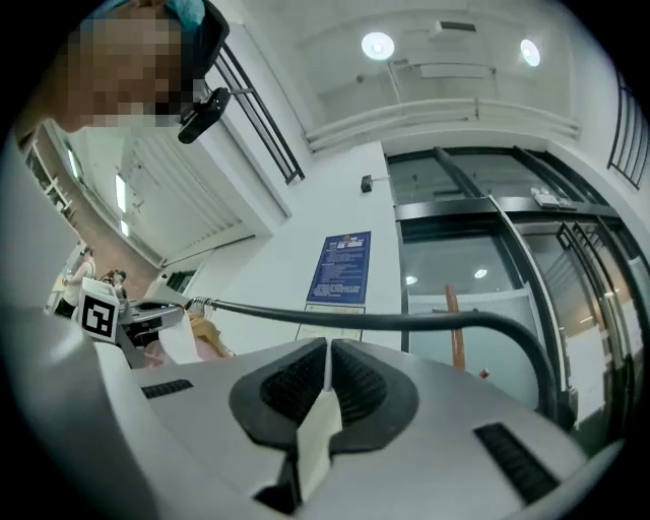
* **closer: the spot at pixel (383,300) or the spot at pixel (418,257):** The spot at pixel (383,300).
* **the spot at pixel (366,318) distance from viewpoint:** 21.4 centimetres.
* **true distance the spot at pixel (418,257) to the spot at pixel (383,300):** 75.8 centimetres.
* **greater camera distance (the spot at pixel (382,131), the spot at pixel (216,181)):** The spot at pixel (382,131).
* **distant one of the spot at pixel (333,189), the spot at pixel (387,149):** The spot at pixel (387,149).
